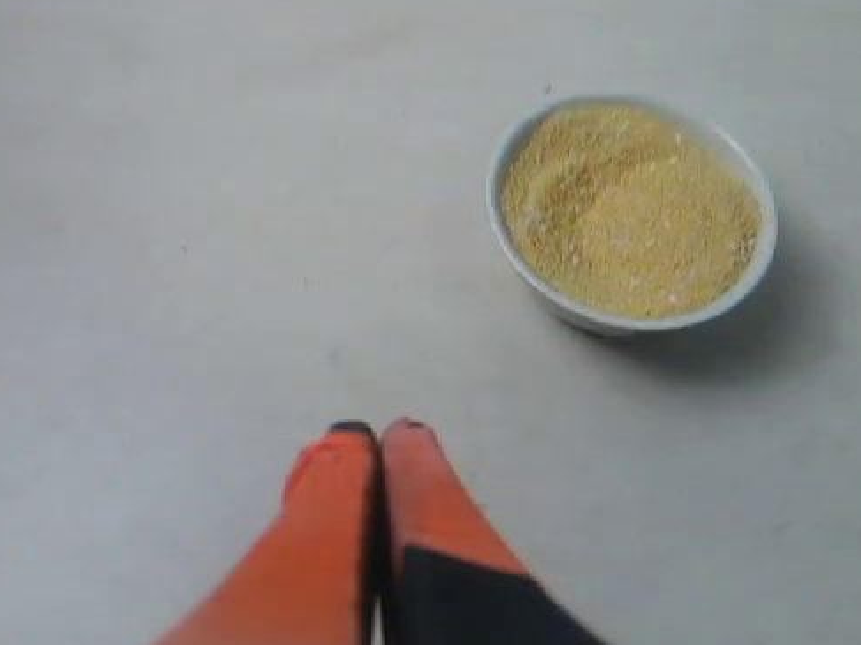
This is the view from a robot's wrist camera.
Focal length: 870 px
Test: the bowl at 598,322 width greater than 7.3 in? Nope.
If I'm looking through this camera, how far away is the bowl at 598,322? Roughly 14.2 in.
